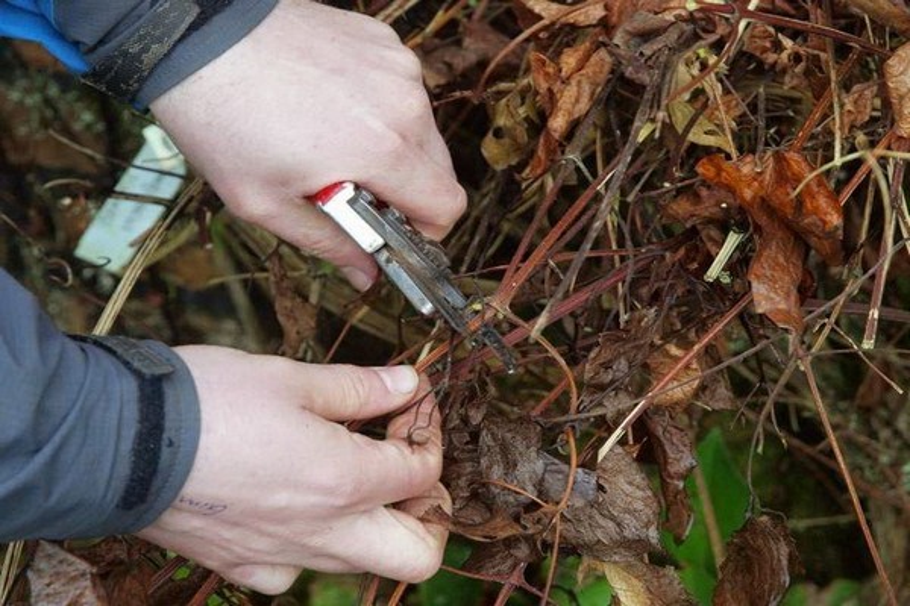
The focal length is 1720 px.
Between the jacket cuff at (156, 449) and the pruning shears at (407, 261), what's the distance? about 0.153 meters
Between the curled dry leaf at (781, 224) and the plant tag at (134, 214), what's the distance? about 0.461 meters
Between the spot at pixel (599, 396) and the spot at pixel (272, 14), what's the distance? about 0.236 meters
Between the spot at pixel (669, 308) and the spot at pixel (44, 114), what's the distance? about 0.525 meters
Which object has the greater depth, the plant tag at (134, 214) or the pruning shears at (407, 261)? the plant tag
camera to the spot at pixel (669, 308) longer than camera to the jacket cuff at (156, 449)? yes
